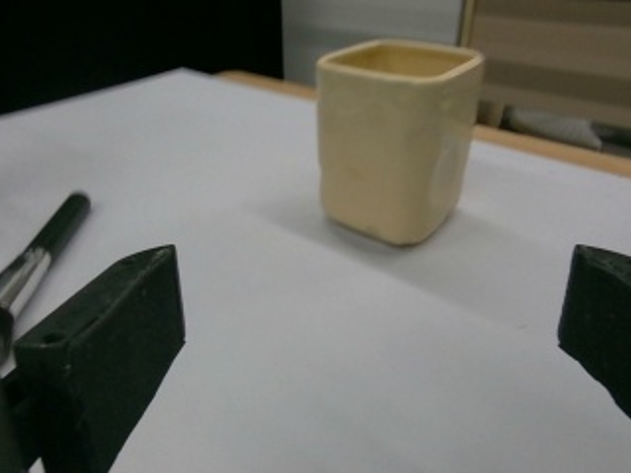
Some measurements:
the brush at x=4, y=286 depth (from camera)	23.9cm
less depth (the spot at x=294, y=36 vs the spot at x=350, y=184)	the spot at x=350, y=184
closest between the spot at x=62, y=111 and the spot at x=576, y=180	the spot at x=576, y=180
